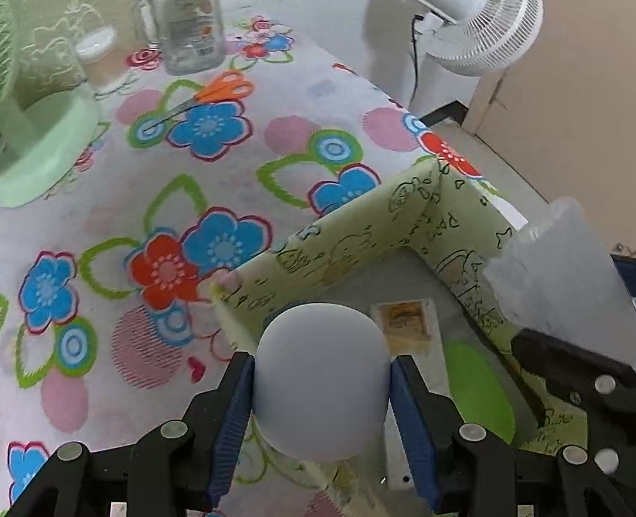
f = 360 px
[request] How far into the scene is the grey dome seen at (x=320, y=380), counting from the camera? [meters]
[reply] 0.107 meters
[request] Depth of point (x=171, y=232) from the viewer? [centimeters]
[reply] 28.1 centimeters
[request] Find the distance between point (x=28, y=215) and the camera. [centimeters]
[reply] 28.8 centimeters
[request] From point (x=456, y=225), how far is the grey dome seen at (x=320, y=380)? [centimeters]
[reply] 13.7 centimeters
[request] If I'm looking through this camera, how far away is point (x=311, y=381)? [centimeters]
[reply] 10.7 centimeters
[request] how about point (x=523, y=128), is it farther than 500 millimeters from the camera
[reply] Yes
